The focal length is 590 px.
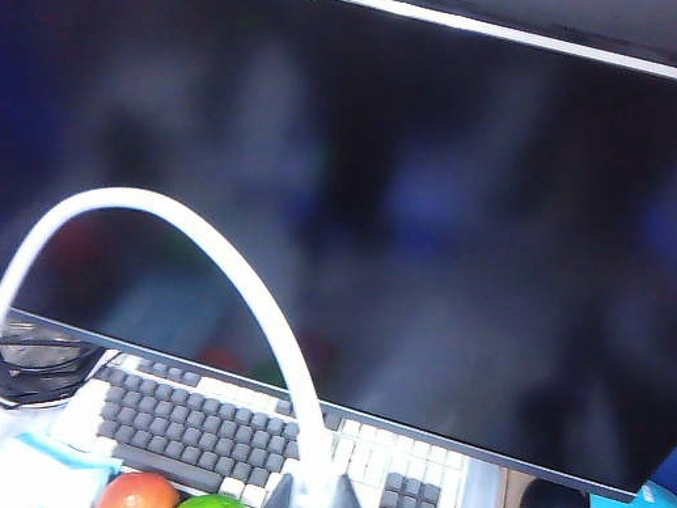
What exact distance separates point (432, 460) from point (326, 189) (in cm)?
38.9

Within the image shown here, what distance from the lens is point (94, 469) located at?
0.61m

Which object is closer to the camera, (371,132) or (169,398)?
(371,132)

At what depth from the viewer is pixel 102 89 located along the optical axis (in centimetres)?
39.8

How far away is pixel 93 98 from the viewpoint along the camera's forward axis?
404 mm

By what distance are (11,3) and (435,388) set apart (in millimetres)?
404

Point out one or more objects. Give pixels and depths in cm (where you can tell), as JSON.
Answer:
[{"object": "dark monitor", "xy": [402, 202], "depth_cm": 38.9}, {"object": "Type-C charging cable", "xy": [207, 241]}, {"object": "keyboard", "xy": [207, 426], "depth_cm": 66.0}]

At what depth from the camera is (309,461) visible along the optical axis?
0.311 ft

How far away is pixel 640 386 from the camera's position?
0.43 meters

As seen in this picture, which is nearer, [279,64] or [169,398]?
[279,64]

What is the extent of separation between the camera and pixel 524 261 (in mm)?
392

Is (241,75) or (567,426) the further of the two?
(567,426)

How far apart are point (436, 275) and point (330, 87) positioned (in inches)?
5.96

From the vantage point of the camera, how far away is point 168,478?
0.62 metres

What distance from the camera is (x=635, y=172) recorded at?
33.5 cm

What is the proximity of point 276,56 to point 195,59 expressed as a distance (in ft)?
0.17

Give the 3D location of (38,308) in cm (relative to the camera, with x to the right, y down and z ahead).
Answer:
(-27.5, 5.0, 56.6)

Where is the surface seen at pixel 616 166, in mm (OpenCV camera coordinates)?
(160, -50, 336)
